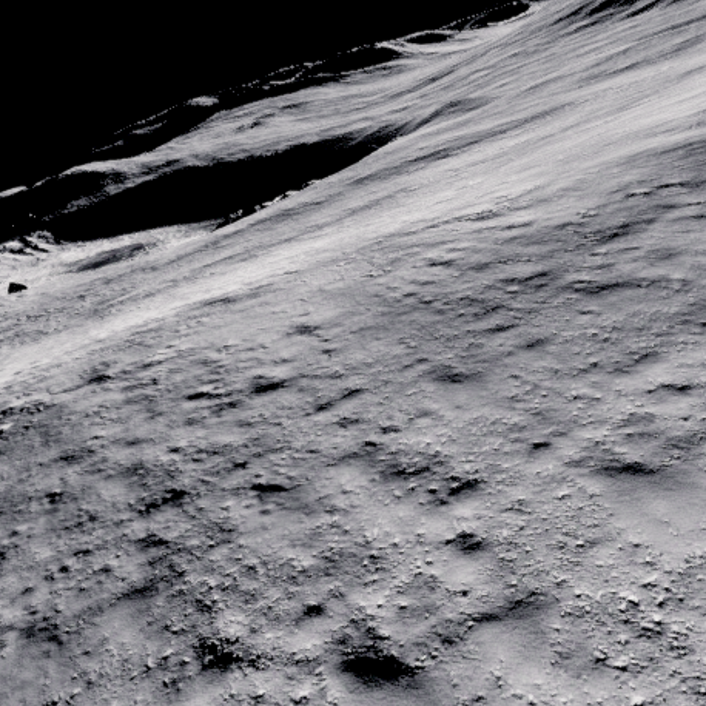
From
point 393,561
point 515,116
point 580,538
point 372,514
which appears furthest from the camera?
point 515,116

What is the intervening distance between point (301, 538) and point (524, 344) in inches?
232

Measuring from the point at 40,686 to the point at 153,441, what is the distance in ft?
18.9

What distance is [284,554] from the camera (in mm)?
7483

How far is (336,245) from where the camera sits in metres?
26.3

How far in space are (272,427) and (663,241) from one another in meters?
10.3

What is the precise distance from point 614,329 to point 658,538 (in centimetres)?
505

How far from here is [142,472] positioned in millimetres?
11100

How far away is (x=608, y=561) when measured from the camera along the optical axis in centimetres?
535

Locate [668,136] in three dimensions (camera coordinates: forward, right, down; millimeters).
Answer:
(19282, 12588, -8592)

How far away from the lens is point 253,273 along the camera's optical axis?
28732mm

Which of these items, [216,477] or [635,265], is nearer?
[216,477]

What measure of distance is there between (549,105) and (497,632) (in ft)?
199

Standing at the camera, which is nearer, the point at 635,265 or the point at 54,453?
the point at 635,265

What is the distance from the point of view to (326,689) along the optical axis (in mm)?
5388

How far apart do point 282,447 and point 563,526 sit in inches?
225

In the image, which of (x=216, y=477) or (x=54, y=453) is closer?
(x=216, y=477)

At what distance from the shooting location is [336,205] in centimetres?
4814

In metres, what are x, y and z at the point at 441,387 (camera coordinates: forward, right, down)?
(9.80, 1.81, 0.71)

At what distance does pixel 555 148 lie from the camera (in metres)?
28.4

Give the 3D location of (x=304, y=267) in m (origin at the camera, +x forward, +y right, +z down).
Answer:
(23.28, -2.13, -3.86)

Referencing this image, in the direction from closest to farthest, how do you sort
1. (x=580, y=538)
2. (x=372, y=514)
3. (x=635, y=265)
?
(x=580, y=538) → (x=372, y=514) → (x=635, y=265)

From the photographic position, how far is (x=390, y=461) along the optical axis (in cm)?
841
